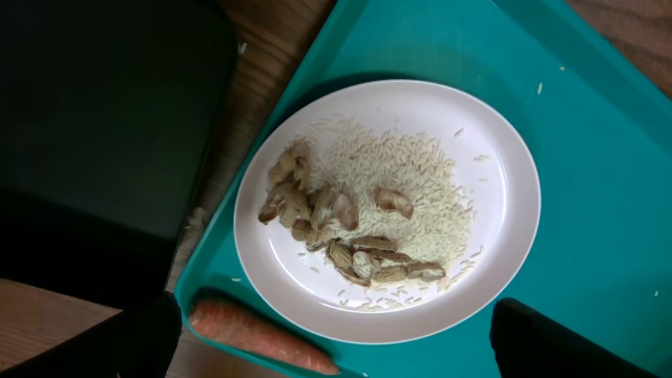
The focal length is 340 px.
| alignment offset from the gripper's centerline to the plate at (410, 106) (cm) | right by 4, up by 3 |
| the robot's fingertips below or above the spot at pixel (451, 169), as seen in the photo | below |
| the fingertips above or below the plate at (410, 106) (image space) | below |
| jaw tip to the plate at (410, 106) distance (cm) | 13 |
